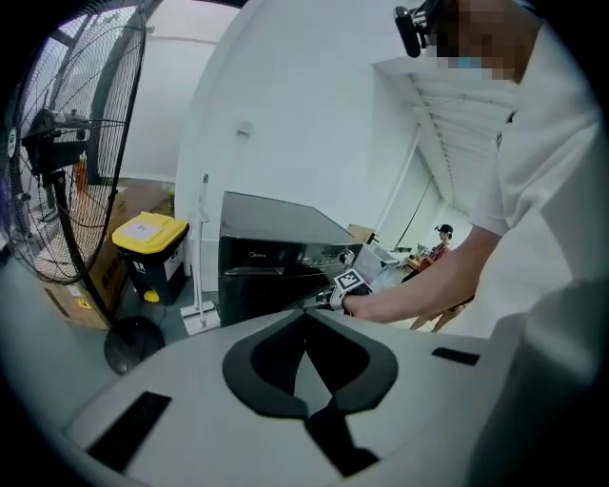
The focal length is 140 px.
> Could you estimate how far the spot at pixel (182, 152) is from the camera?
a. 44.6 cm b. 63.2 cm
b
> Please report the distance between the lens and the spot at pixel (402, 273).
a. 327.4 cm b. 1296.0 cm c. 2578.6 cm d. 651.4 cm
a
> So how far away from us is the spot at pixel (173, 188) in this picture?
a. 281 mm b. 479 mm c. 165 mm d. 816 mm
d
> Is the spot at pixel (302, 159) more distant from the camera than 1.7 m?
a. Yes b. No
b
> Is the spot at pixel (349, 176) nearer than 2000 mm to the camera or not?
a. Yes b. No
a
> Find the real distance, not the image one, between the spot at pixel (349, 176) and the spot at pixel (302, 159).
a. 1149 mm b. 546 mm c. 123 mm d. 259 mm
b
